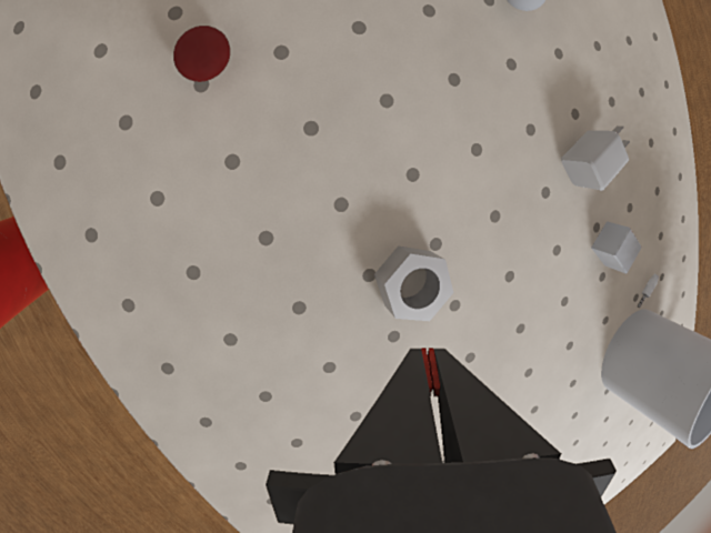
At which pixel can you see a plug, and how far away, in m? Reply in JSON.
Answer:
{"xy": [596, 158], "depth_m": 0.219}

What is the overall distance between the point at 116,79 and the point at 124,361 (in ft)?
0.537

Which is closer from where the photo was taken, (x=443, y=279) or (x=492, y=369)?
(x=443, y=279)

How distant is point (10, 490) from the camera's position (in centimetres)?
93.2

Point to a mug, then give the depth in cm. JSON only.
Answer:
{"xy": [671, 374], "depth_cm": 24.5}

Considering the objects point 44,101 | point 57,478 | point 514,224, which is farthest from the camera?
point 57,478

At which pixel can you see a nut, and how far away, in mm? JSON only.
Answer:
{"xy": [426, 295], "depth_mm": 240}

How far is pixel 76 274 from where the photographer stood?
193 mm

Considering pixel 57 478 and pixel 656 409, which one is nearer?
pixel 656 409

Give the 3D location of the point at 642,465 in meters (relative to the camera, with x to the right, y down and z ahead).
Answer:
(0.419, 0.296, 0.428)

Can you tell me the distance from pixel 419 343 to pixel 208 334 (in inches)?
5.32

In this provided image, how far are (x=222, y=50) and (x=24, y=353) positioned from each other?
118.3 cm

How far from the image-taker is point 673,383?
0.789ft

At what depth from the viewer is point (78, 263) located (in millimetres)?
192

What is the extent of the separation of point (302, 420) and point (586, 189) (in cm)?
26.5

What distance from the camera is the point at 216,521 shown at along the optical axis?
116.2cm

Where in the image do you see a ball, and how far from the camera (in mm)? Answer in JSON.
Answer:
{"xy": [201, 53], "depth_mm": 157}

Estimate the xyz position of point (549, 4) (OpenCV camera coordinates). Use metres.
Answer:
(0.134, -0.185, 0.215)

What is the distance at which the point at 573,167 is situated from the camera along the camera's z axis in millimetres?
239

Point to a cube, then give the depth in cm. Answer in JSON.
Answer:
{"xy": [617, 247], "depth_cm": 25.4}

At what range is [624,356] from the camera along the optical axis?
296 mm

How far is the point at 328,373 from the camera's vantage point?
9.80 inches
